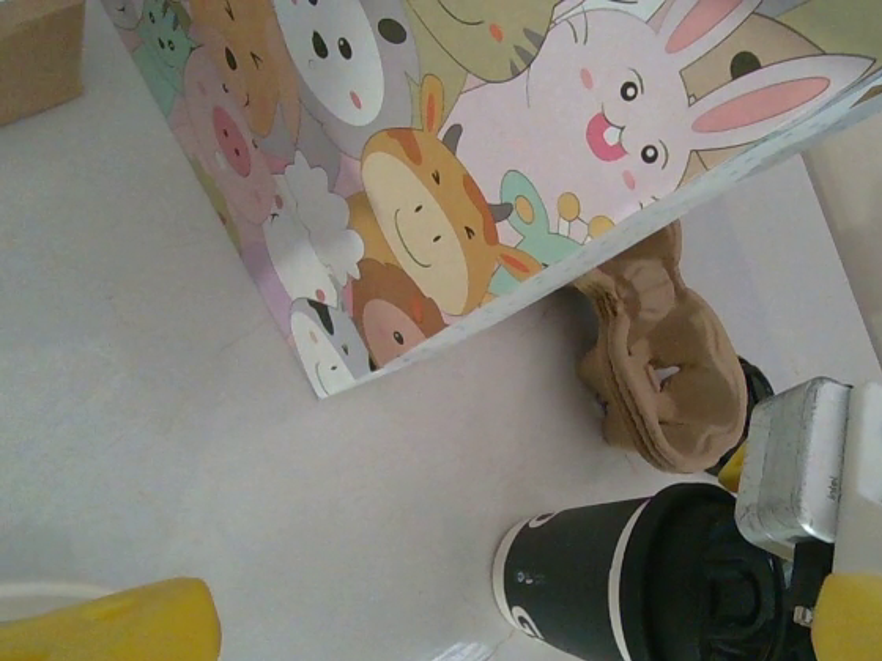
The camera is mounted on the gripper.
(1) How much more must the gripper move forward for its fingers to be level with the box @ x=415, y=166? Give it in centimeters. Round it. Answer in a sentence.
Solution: The fingertips would draw level with the box @ x=415, y=166 after a forward move of 12 centimeters.
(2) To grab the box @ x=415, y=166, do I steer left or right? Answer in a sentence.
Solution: Compared with the jaws, the box @ x=415, y=166 is off to the left.
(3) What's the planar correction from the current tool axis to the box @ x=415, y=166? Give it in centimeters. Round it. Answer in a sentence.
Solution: To line the gripper up with the box @ x=415, y=166 in its own frame, it should move 3 centimeters left and 5 centimeters up.
